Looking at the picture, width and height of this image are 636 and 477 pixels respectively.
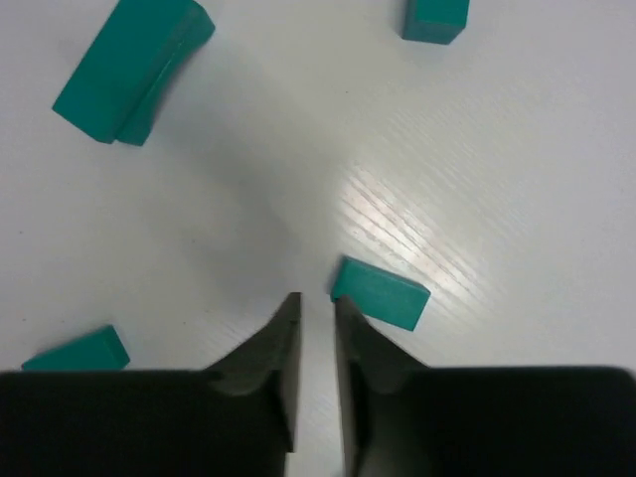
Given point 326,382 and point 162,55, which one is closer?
point 162,55

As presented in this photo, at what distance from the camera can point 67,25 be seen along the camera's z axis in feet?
0.66

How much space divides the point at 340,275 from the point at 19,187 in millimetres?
182

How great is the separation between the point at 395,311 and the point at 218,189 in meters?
0.12

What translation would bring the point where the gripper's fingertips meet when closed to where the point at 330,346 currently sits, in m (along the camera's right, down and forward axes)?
(0.006, 0.038, 0.079)

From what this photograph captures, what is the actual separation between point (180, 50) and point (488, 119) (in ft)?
0.53

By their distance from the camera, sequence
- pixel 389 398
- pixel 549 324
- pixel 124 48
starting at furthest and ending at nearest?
1. pixel 549 324
2. pixel 124 48
3. pixel 389 398

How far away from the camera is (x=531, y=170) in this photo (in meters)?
0.22

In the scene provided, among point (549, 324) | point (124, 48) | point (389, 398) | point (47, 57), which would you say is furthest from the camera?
point (549, 324)

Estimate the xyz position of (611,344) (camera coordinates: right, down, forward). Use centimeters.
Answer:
(17.1, 6.0, 23.1)

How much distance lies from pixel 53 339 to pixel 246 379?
0.21 metres

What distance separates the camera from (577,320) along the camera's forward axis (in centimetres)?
22.8

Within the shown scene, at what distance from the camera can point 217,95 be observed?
207 millimetres

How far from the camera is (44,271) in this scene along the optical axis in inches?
8.60

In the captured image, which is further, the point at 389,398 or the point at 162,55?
the point at 162,55

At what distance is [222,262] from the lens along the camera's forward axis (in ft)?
0.72

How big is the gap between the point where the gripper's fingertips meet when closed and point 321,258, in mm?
73

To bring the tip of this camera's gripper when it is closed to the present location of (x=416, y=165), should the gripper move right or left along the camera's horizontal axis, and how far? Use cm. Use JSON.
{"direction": "right", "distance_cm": 5.3}

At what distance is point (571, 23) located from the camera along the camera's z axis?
0.674ft

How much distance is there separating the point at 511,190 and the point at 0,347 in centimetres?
30.6

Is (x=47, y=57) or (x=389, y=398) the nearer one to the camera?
(x=389, y=398)

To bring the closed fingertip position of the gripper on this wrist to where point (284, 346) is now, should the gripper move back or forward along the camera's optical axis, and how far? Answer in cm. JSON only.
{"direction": "back", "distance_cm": 5.6}

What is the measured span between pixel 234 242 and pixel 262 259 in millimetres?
19

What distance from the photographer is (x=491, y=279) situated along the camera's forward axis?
0.22 metres

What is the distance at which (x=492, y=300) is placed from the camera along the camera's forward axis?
0.23 meters

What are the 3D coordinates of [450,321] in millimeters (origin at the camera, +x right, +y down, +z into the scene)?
(73, 45, 227)

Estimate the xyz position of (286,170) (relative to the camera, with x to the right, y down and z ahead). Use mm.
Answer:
(-21, -40, 213)
